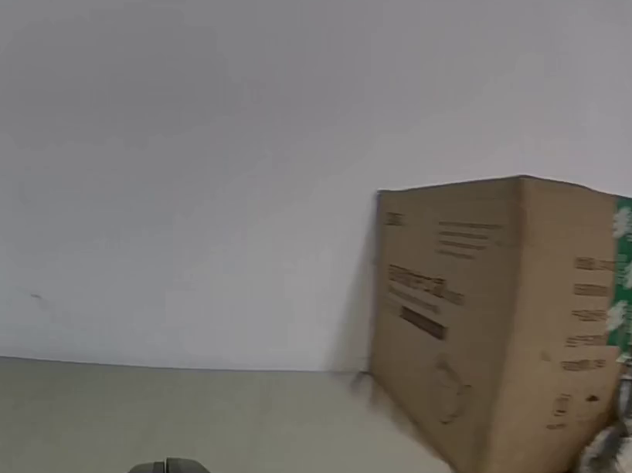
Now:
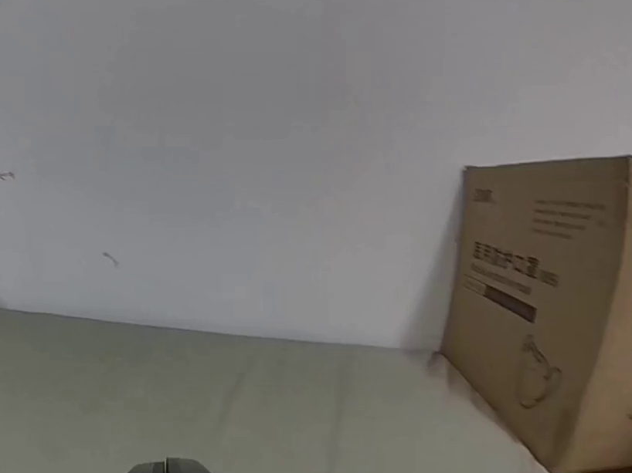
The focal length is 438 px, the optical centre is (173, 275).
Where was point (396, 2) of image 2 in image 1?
[308, 36]
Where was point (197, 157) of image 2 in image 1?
[117, 197]
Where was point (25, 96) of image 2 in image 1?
out of view
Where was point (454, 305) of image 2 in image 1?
[376, 326]
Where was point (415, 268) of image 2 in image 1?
[335, 293]
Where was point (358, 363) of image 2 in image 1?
[281, 388]
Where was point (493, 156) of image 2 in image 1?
[405, 180]
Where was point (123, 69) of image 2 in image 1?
[45, 114]
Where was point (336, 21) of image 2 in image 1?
[249, 58]
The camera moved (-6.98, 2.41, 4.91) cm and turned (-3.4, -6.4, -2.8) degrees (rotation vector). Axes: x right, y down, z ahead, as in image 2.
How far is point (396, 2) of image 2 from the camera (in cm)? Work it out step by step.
Match in image 1: (308, 36)
Lens distortion: too large to triangulate
Depth by eye ≈ 90.7 cm
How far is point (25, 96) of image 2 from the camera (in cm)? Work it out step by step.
Match in image 1: out of view, so can't triangulate
Depth by eye ≈ 115.1 cm
